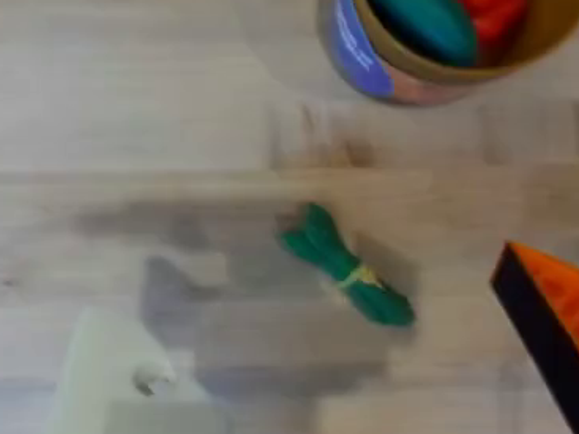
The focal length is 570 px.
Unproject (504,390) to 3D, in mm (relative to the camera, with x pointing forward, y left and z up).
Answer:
(417, -149, -122)

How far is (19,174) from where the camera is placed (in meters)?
0.37

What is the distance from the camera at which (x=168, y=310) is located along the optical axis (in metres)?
0.38

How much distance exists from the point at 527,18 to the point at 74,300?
34.5 cm

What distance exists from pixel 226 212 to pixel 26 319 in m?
0.15

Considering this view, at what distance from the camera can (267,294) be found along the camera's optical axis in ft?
1.29

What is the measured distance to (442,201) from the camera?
418 millimetres

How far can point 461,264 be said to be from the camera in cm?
41.7

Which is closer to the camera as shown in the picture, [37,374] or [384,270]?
[37,374]

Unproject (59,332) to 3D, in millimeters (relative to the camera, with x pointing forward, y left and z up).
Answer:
(368, 154, -77)

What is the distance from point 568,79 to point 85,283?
1.210ft

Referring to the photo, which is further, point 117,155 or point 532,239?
point 532,239

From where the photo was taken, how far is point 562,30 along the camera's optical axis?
0.34 m

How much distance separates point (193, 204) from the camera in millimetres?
389

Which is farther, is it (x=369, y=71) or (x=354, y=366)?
(x=354, y=366)

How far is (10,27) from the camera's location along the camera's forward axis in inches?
14.95

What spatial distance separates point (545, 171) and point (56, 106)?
13.57 inches

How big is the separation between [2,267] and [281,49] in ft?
0.80

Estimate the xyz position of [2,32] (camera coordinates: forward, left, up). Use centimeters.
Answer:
(37.9, 19.6, 12.6)

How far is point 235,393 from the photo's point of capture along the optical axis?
38.5 centimetres

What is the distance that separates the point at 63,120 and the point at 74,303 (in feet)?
0.41
